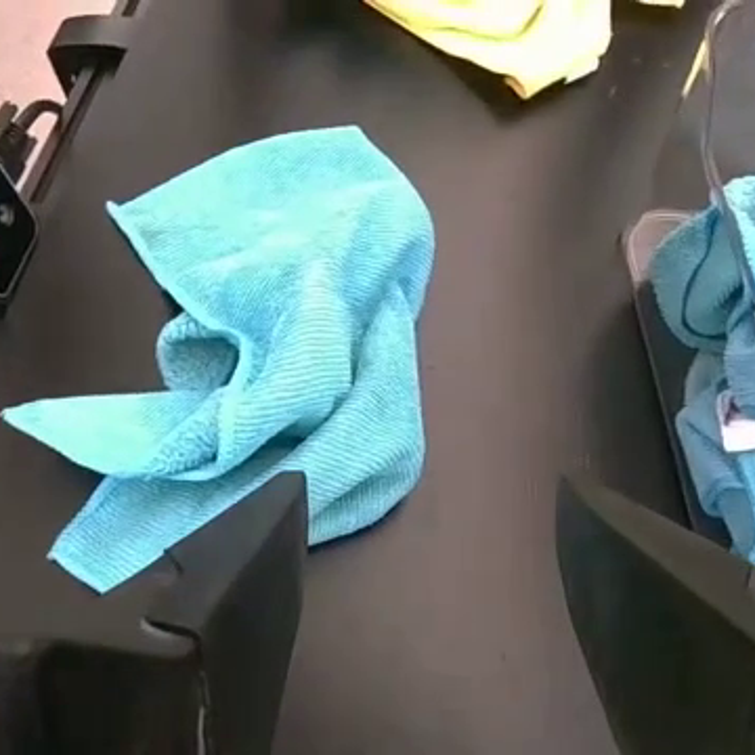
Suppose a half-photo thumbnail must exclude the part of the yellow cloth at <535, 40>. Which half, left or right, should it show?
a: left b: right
a: left
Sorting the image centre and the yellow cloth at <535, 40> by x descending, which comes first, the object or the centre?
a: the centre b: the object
b: the object
